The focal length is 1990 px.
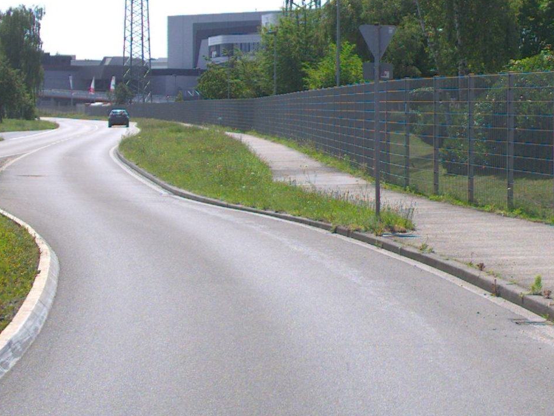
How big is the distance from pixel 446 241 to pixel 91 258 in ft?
15.3

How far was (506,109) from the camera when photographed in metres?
30.7

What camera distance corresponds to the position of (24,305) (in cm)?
1581

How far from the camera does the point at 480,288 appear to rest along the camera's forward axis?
1895cm

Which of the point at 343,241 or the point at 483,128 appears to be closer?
the point at 343,241

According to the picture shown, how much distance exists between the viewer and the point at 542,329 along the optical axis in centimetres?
1549

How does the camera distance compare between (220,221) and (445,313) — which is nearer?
(445,313)

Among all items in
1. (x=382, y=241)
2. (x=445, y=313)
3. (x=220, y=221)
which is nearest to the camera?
(x=445, y=313)

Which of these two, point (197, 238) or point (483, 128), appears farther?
point (483, 128)

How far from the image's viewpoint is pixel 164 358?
1324 centimetres

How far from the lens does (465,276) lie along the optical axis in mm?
20360

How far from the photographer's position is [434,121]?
118 ft

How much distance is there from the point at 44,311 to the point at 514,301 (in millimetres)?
4646

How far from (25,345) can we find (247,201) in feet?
68.9

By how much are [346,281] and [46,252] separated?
12.9 feet

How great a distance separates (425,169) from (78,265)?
16600 mm

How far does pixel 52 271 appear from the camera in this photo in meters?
18.4

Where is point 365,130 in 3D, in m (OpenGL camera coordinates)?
(2.18, 1.89, -48.97)

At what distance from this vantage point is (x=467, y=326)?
15.6m

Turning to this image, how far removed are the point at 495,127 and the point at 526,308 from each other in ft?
47.0

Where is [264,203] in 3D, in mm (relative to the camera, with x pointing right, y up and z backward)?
(-206, 71, -32960)

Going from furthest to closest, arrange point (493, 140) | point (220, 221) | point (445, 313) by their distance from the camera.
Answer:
point (493, 140)
point (220, 221)
point (445, 313)

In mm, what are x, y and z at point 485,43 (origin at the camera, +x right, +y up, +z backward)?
(5105, 3993, -48706)
